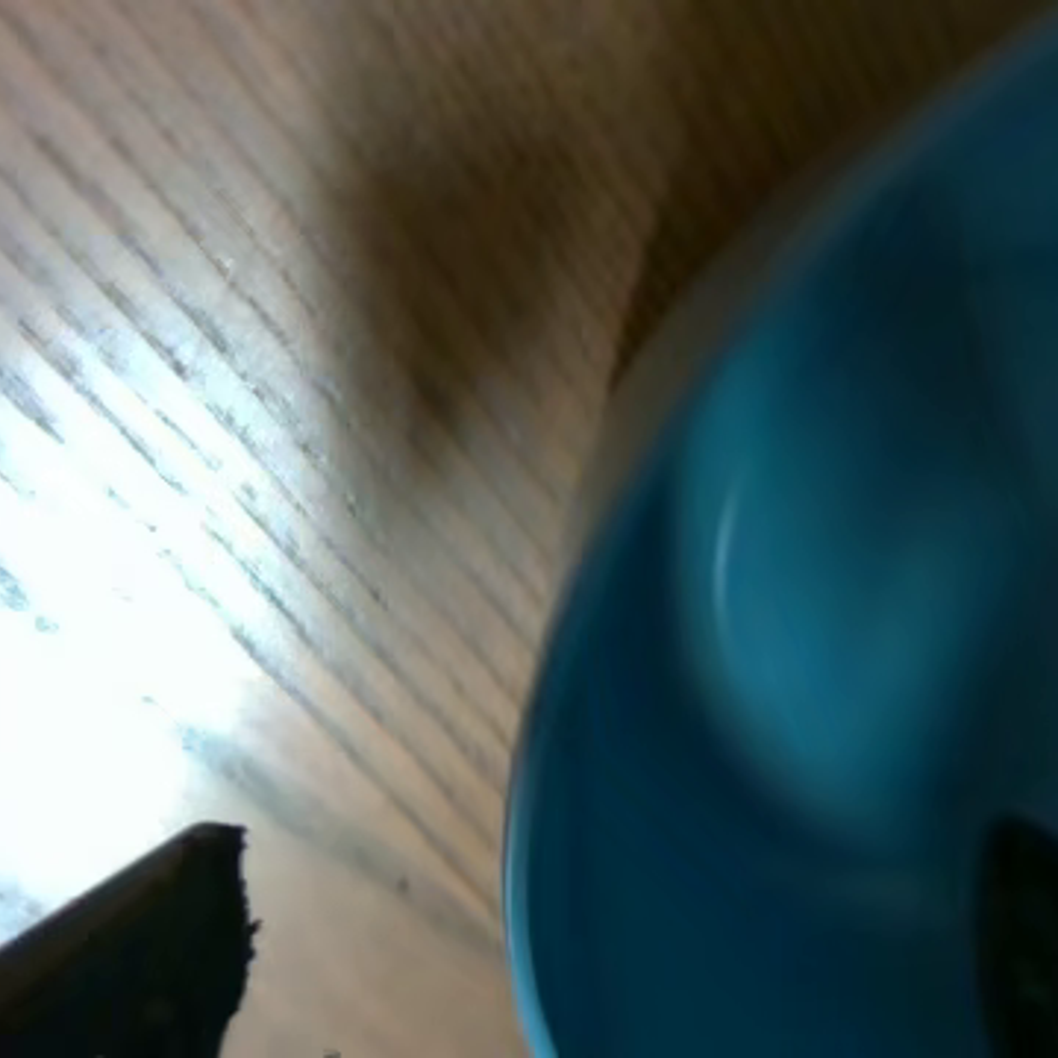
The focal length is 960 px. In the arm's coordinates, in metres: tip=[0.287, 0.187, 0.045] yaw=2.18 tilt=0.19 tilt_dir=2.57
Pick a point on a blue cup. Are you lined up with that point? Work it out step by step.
Blue cup: at (1056, 545)
Spot straight below the gripper: (519, 622)
Error right in the picture ≈ 0.083 m
Error up in the picture ≈ 0.010 m
Picture right, in the arm's axes = (cos(yaw), sin(yaw)) = (cos(2.18), sin(2.18)) = (-0.572, 0.820)
Picture up, in the arm's axes = (-sin(yaw), cos(yaw)) = (-0.820, -0.572)
Move = error right × picture right + error up × picture up = 0.083 × (-0.572, 0.820) + 0.010 × (-0.820, -0.572) = (-0.056, 0.062) m
Goal = tip + move = (0.287, 0.187) + (-0.056, 0.062) = (0.231, 0.249) m
Distance to move = √((-0.056)² + 0.062²) = 0.084 m
Lined up (within 0.02 m)? 0.084 ≥ 0.02, so no
